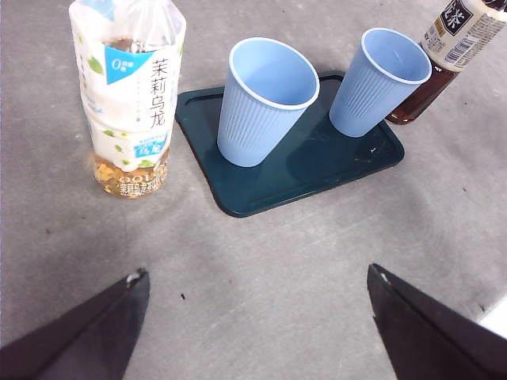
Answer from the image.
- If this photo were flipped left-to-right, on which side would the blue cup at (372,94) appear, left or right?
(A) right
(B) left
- B
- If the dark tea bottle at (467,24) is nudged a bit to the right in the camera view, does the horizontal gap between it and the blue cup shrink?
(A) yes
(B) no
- B
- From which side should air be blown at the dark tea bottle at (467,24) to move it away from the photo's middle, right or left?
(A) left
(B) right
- A
